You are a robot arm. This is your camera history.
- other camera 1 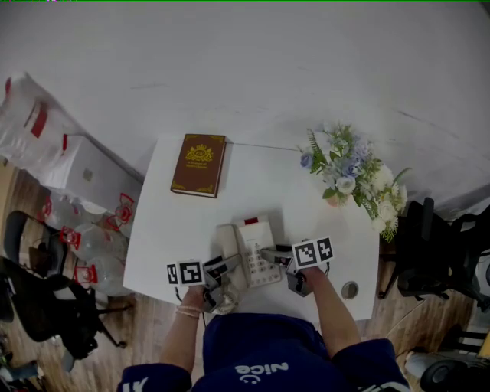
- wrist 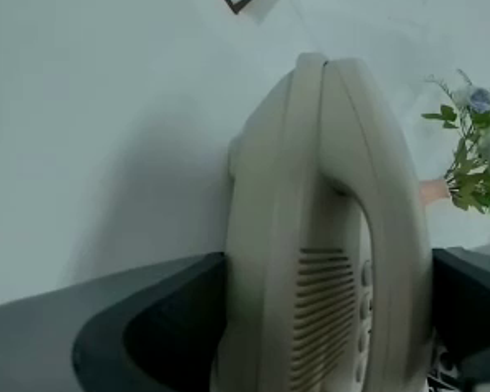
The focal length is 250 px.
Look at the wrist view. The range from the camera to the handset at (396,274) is 64 mm.
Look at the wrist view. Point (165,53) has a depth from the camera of 126 mm.
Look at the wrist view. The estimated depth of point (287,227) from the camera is 82 mm.
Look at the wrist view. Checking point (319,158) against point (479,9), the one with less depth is point (319,158).
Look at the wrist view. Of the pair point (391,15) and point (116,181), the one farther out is point (391,15).
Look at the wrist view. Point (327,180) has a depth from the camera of 82 mm.
